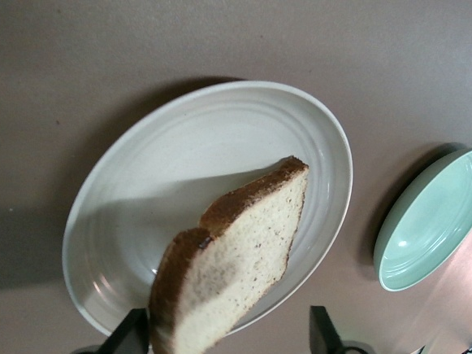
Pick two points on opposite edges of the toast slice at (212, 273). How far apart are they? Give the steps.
Real size ~ 13.2 cm
Opposite edges: (150, 340), (308, 172)
Size in pixels = sqrt((308 - 150)**2 + (340 - 172)**2) = 231 px
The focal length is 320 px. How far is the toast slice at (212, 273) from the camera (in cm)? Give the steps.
Depth = focal length * real size / size in pixels = 320 * 13.2 / 231 = 18.3 cm
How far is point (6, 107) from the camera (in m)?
0.14
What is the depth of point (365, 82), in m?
0.24
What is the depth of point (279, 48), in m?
0.19
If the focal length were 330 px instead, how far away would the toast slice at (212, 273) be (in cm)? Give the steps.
Depth = focal length * real size / size in pixels = 330 * 13.2 / 231 = 18.9 cm
